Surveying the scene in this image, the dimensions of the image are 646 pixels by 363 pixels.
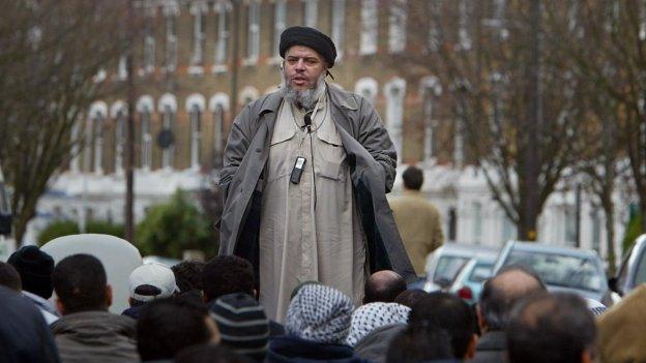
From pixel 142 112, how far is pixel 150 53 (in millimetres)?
8798

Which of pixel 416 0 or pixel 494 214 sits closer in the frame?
pixel 416 0

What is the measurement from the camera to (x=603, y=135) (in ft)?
128

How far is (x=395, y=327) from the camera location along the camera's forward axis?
8188 millimetres

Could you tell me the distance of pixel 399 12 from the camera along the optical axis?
148 feet

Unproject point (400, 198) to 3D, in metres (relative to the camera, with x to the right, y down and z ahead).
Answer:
(0.60, 0.13, 15.44)

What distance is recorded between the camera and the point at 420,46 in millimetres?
44969

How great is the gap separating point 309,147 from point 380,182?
0.43 m

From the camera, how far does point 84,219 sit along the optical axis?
233 ft

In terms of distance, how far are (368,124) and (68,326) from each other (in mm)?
2699

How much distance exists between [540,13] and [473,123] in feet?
21.9

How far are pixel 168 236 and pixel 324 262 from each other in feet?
153

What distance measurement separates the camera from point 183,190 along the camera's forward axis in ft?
186

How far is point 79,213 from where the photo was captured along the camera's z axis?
75.2 m

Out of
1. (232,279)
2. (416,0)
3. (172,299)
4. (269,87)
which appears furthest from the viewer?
(269,87)

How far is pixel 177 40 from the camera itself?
226ft

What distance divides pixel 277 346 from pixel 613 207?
36.0 metres

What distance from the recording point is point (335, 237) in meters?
9.72

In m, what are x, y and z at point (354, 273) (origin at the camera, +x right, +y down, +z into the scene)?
(0.16, 0.46, 9.89)

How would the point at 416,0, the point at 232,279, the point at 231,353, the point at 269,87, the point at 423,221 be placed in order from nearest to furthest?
the point at 231,353
the point at 232,279
the point at 423,221
the point at 416,0
the point at 269,87

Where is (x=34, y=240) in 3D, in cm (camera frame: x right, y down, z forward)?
(-1012, 207, 6944)

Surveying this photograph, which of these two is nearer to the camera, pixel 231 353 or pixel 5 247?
pixel 231 353

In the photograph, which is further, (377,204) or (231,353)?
(377,204)
